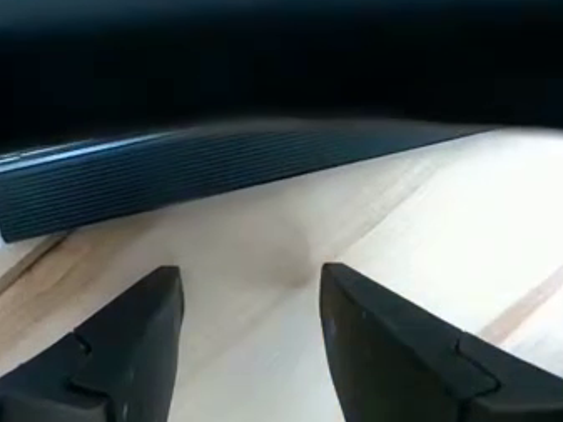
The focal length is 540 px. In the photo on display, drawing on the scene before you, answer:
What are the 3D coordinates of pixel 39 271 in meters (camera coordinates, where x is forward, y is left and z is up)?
(0.092, 0.043, -0.011)

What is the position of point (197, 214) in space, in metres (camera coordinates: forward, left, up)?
(0.098, 0.015, -0.001)

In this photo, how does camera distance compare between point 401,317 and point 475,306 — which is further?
point 475,306

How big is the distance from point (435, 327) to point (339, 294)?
0.062 ft

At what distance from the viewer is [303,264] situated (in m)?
0.104

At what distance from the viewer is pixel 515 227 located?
0.117 meters

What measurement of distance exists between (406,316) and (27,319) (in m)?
0.064

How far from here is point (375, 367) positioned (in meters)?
0.082

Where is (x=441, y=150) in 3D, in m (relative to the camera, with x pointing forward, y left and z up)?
(0.108, -0.030, 0.012)

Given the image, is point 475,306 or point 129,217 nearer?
point 129,217

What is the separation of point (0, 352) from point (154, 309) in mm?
35

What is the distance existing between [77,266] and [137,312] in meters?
0.022

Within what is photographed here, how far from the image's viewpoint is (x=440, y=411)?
0.215ft

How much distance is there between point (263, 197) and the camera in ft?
0.327

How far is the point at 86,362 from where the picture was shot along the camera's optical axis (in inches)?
2.50

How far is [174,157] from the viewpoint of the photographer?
95 millimetres

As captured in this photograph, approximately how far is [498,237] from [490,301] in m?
0.013

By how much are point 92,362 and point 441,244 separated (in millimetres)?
74

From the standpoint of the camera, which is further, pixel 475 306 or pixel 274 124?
pixel 475 306

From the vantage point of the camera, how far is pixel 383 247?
108 mm

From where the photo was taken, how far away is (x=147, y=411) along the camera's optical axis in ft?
0.245
